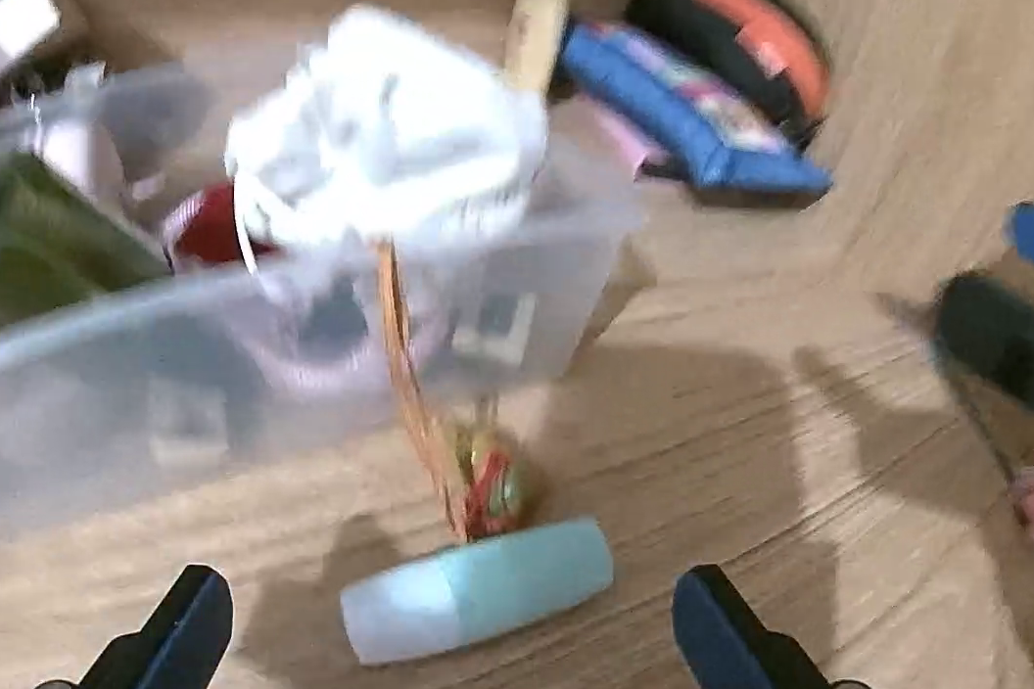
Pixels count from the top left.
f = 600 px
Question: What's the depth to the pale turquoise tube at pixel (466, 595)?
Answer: About 5.7 inches

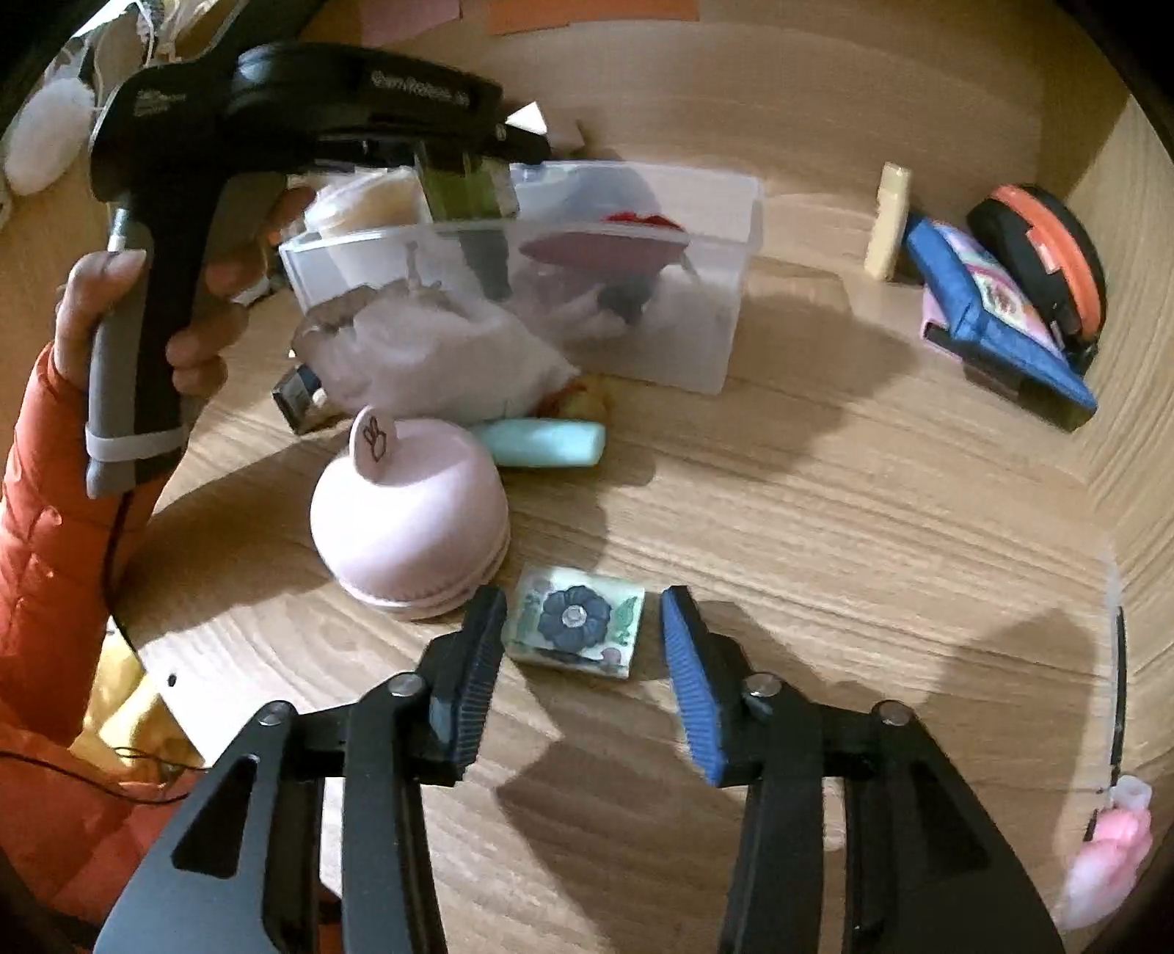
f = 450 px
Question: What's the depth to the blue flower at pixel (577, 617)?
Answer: About 4.6 inches

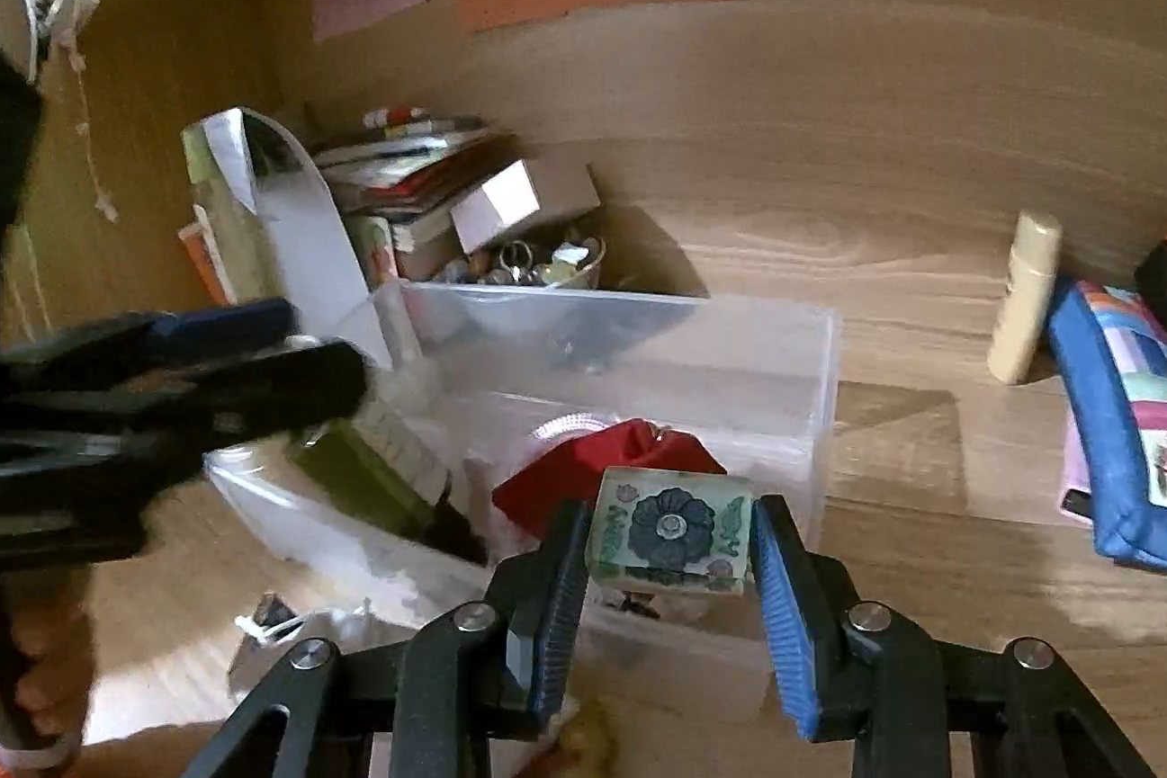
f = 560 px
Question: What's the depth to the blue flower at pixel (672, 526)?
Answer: About 4.7 inches

